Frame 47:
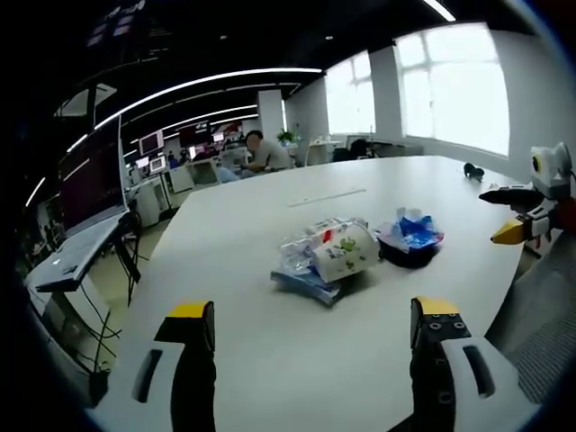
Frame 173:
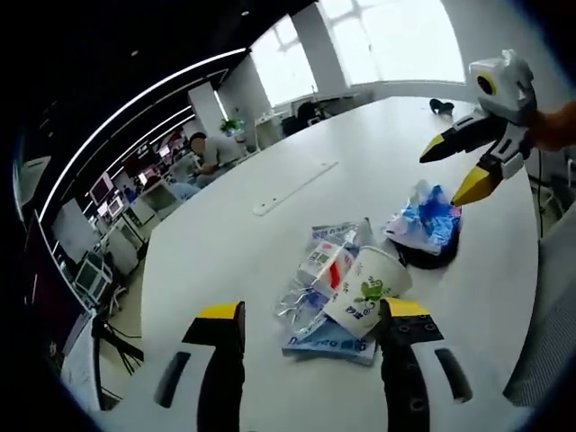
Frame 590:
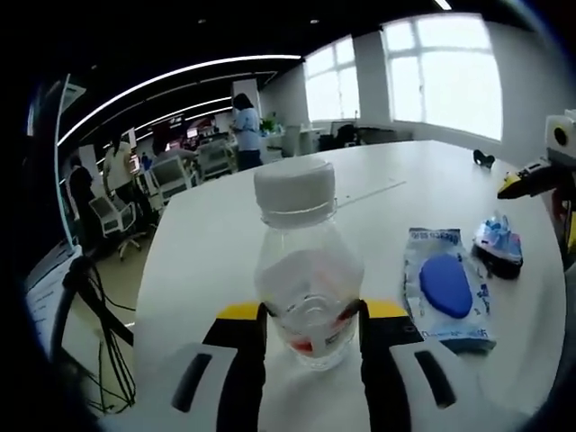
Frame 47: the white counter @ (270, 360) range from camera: 17.6 cm.
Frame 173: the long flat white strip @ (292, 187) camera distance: 52.5 cm.
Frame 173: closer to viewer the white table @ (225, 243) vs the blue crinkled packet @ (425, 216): The blue crinkled packet.
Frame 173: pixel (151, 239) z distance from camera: 65.6 cm.
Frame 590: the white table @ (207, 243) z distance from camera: 35.3 cm.
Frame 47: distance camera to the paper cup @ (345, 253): 25.4 cm.
